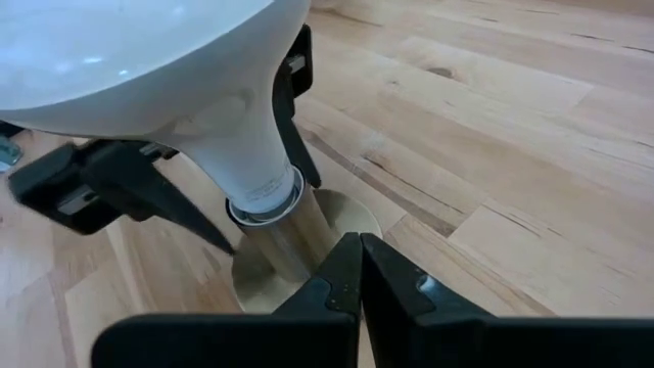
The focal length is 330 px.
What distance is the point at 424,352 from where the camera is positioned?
0.053 m

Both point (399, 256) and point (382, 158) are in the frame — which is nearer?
point (399, 256)

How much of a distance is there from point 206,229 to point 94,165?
0.205 ft

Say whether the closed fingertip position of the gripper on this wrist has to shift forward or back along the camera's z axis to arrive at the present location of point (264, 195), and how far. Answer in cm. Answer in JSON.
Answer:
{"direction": "forward", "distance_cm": 3.8}

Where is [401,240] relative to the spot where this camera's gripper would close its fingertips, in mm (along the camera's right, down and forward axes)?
(35, 16, 100)

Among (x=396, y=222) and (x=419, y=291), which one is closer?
(x=419, y=291)

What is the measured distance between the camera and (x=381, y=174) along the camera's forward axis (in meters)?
0.247

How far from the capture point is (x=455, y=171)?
23.2 centimetres

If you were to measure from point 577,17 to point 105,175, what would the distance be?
0.401 metres

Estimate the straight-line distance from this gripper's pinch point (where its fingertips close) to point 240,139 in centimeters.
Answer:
5.4

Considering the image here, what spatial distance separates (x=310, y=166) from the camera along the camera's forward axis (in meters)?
0.185

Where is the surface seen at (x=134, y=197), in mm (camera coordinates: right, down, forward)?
(-106, 6, 180)

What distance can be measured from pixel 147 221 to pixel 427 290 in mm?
274

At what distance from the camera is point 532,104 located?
0.830ft

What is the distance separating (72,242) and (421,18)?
1.370 feet

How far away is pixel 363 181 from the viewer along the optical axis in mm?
248

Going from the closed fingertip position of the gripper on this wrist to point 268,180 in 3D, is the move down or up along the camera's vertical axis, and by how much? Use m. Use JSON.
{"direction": "up", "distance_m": 0.021}

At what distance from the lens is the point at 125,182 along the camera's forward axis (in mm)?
166

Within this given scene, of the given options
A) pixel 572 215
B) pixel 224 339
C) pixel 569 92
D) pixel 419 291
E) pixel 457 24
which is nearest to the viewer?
pixel 224 339

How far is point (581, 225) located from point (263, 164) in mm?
181

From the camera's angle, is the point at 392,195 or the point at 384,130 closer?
the point at 392,195

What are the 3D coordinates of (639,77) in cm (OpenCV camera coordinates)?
(22.9, -8.0, 24.4)

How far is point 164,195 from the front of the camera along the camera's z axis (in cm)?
16.9

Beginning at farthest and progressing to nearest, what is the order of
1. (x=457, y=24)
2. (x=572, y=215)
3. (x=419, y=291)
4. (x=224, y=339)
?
1. (x=457, y=24)
2. (x=572, y=215)
3. (x=419, y=291)
4. (x=224, y=339)

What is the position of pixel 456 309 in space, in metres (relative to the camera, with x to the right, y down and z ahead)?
(0.023, 0.022, 0.060)

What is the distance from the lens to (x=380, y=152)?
0.857 ft

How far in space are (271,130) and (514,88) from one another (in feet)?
0.761
